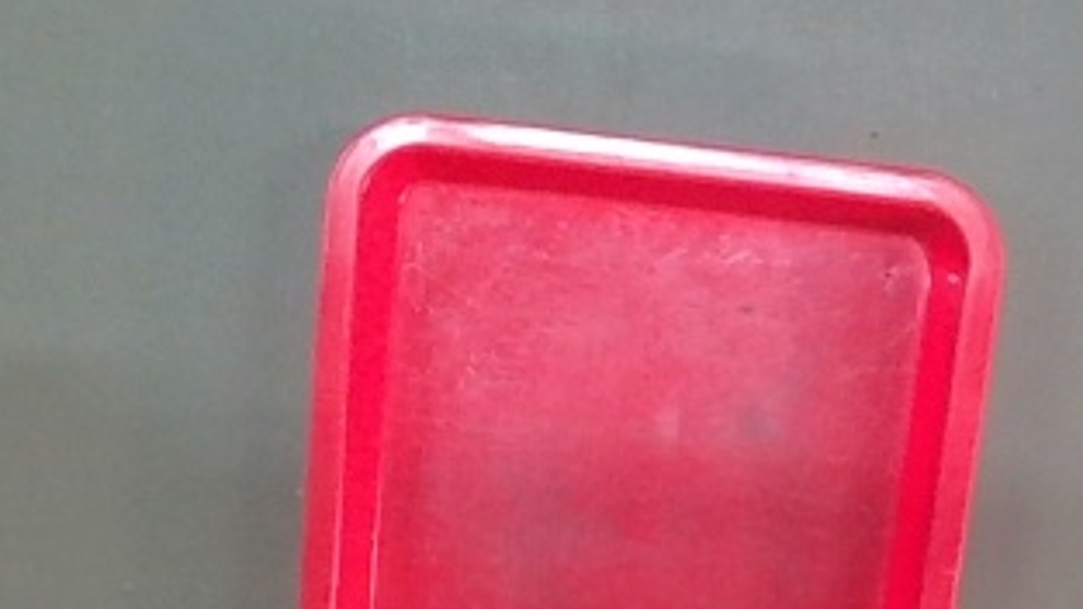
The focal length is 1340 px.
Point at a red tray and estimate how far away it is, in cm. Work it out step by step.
Position in the image: (645, 399)
Edges: (308, 506), (956, 573)
Size in pixels = sqrt((956 - 308)^2 + (573 - 506)^2) = 651 px
Real size: about 26.3 cm
Depth = focal length * real size / size in pixels = 1340 * 26.3 / 651 = 54.1 cm
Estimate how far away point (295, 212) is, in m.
0.542
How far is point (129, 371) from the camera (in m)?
0.553
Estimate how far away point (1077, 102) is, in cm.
53.9
